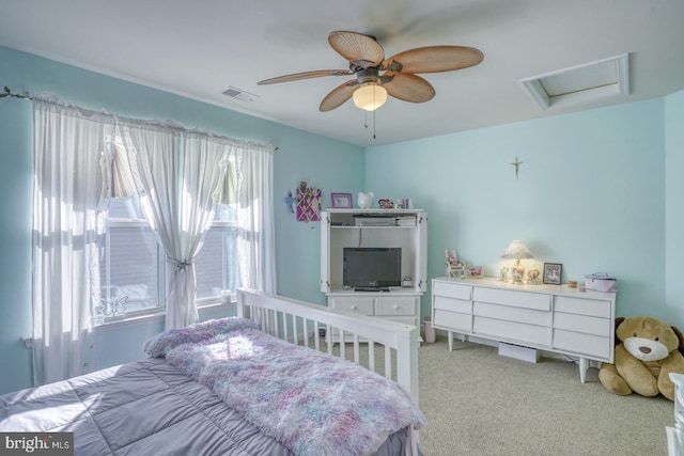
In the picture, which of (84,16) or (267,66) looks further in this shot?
(267,66)

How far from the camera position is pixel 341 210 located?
376 cm

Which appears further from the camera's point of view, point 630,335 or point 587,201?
point 587,201

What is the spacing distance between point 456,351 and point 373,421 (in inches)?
104

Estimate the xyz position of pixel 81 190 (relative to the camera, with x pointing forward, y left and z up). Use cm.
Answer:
(227, 175, 25)

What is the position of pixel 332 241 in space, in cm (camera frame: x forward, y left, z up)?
(424, 11, -17)

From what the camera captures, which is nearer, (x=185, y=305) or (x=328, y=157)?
(x=185, y=305)

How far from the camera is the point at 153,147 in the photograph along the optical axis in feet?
8.53

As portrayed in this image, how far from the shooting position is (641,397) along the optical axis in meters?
2.55

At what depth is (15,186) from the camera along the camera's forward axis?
2.07 meters

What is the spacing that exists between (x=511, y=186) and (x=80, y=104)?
151 inches

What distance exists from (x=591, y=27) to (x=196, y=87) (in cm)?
263

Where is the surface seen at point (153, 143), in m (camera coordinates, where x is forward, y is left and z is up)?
(2.60, 1.45, 0.65)

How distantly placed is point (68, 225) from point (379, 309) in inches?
110

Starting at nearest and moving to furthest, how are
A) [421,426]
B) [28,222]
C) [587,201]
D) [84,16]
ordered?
[421,426]
[84,16]
[28,222]
[587,201]

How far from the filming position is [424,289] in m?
3.77

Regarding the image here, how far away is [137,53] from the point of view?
2.13 meters

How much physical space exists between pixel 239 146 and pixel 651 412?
150 inches

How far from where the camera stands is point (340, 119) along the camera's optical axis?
3430 mm

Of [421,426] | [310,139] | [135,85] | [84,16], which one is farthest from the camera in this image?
[310,139]

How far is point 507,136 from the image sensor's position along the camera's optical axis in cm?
359

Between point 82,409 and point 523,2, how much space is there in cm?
262

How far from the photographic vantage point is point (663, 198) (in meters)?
2.83
